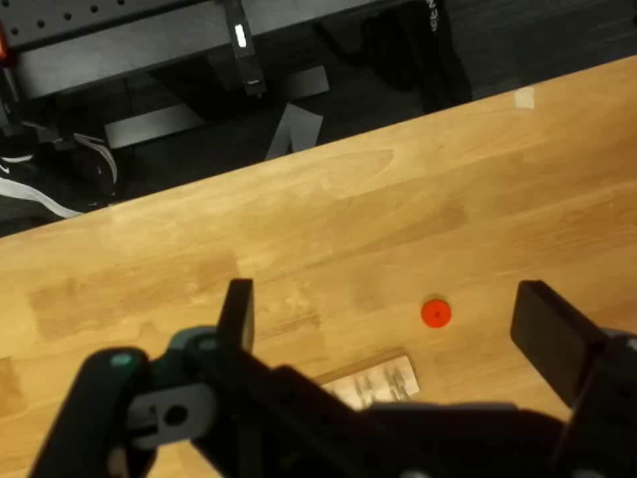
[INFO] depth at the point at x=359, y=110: 1408 mm
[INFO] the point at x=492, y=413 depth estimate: 97 mm
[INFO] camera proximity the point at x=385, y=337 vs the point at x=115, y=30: the point at x=115, y=30
